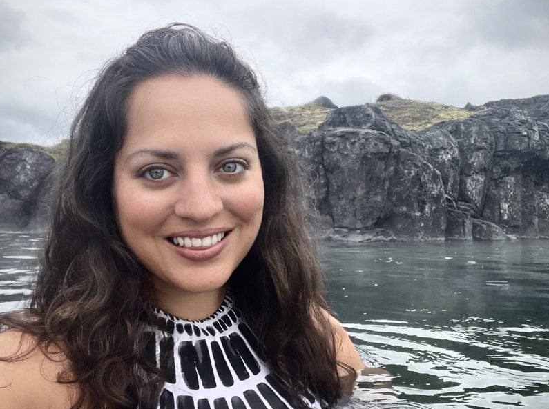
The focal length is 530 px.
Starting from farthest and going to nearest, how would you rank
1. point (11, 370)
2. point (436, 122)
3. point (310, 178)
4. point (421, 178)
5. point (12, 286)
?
point (436, 122)
point (421, 178)
point (12, 286)
point (310, 178)
point (11, 370)

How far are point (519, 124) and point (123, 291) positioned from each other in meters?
39.7

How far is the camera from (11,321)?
1738 mm

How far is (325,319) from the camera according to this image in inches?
95.0

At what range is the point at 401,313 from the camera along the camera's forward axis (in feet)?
18.2

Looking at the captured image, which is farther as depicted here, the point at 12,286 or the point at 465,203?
the point at 465,203

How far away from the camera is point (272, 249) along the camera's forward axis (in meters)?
2.27

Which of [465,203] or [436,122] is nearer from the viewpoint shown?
[465,203]

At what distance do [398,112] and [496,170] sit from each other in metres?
17.4

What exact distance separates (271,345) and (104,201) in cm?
85

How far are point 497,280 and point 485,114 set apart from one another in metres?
33.3

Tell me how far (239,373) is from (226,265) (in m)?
0.43

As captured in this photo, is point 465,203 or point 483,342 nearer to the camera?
point 483,342

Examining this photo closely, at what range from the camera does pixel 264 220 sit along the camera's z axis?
2.31 meters

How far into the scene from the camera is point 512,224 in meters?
34.3

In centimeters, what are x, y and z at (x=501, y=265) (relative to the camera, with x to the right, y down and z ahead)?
(489, 133, 1129)

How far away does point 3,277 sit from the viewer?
25.1 ft

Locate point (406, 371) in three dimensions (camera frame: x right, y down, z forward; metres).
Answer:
(0.87, 1.10, 3.45)

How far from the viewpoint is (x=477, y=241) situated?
90.5 feet

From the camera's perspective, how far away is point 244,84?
2.13 metres

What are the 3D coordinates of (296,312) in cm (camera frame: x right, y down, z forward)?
(9, 46, 223)

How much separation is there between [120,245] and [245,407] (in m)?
0.72

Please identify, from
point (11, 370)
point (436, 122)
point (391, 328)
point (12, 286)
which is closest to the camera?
point (11, 370)
